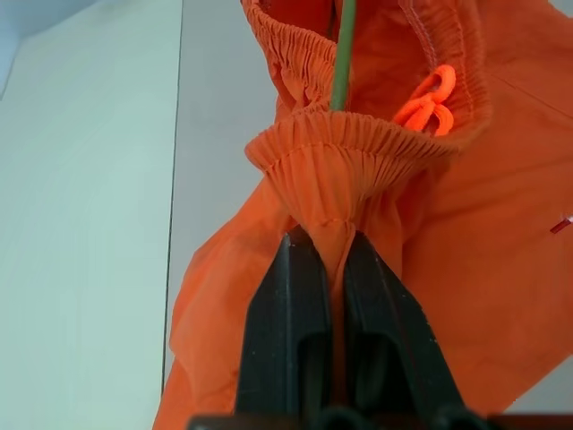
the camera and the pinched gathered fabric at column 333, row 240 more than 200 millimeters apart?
No
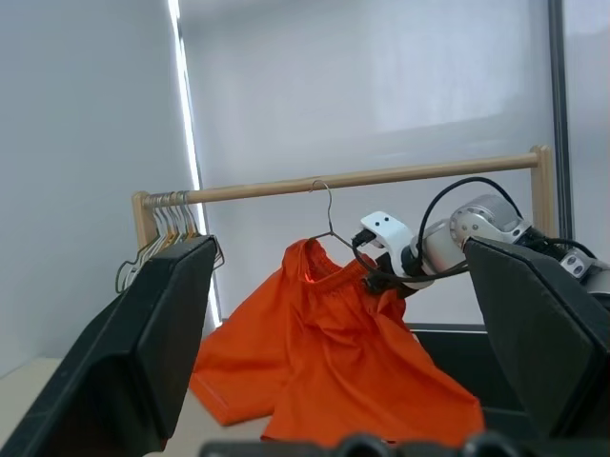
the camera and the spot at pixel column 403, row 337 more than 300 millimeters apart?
Yes
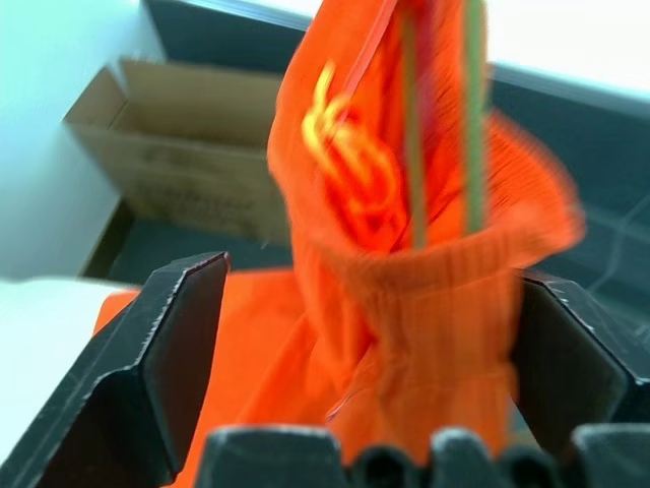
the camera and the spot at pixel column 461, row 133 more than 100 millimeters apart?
No
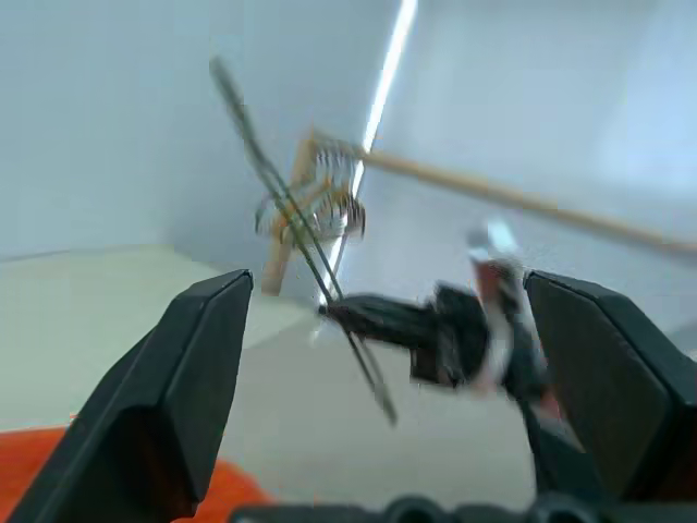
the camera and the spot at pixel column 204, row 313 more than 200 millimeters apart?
No
